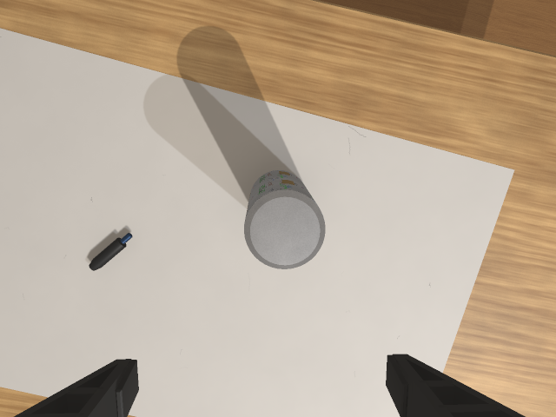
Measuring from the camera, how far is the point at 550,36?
1.325 m

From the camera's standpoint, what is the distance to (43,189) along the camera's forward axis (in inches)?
16.77

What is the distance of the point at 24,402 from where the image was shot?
463 mm

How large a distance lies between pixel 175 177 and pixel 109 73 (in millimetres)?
106

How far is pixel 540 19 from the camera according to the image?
131.6 cm

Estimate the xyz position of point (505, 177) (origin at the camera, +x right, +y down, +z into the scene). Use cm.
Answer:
(21.1, -2.9, 43.7)

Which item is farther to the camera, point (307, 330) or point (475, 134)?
point (307, 330)

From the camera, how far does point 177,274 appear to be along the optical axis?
17.47 inches

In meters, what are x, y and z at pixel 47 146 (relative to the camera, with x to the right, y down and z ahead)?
(-0.205, -0.055, 0.419)

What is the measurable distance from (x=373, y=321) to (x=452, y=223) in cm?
12.1

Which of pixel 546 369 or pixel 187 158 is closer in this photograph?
pixel 187 158

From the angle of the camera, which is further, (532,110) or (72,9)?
(532,110)

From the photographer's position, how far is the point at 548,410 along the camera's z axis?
0.482 metres

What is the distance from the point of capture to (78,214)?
0.431 m

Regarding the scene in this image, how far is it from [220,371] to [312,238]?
0.227 meters

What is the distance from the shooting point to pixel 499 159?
43.4 cm

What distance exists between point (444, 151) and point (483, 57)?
88 mm
